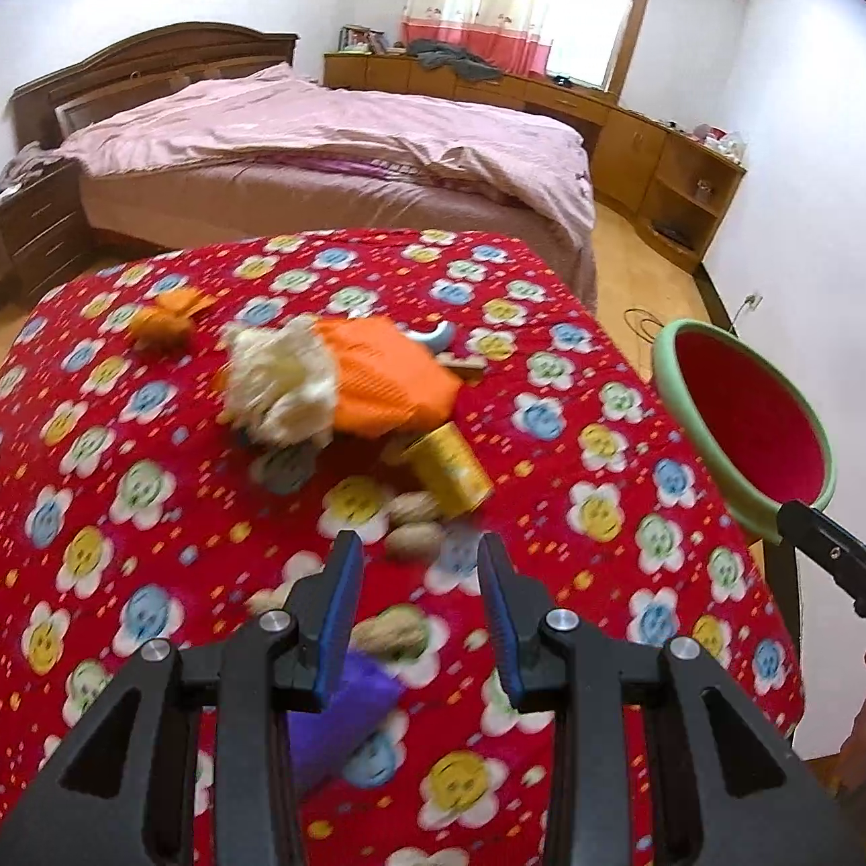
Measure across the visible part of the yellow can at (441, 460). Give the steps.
Real size ≈ 4.2 cm
Opposite edges: (423, 435), (476, 507)
Apparent size = √((476 − 423)² + (507 − 435)²) = 89 px
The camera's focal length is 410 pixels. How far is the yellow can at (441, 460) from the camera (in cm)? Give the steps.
Distance = focal length × real size ÷ apparent size = 410 × 4.2 ÷ 89 = 19.3 cm
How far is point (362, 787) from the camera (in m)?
0.123
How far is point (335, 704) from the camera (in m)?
0.124
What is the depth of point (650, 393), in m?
0.297
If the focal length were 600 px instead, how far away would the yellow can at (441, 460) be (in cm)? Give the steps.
Distance = focal length × real size ÷ apparent size = 600 × 4.2 ÷ 89 = 28.3 cm
